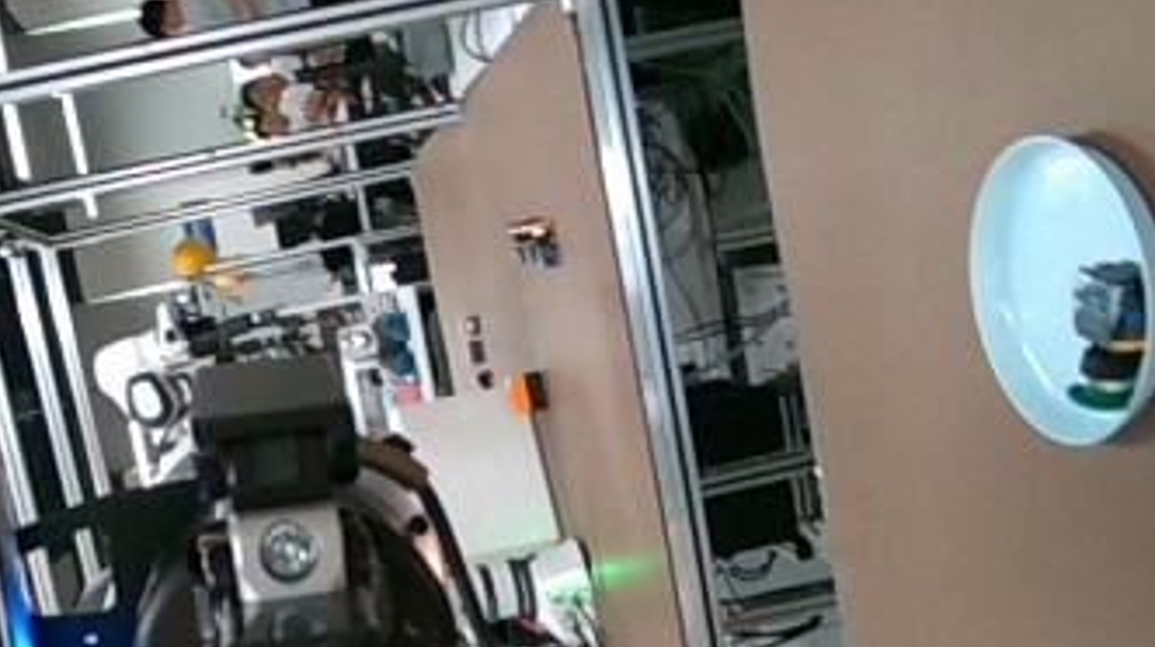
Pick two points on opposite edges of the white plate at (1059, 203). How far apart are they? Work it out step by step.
Real span ≈ 17.7 cm
Opposite edges: (1071, 144), (1071, 443)
Span in the image = 443 - 144 = 299 px
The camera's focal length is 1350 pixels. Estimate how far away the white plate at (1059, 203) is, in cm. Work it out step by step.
Depth = focal length × real span / span in the image = 1350 × 17.7 / 299 = 79.9 cm
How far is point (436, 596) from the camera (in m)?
0.22
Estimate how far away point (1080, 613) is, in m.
0.88
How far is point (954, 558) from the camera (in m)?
1.04
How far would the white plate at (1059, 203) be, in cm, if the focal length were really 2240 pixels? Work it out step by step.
Depth = focal length × real span / span in the image = 2240 × 17.7 / 299 = 132.6 cm
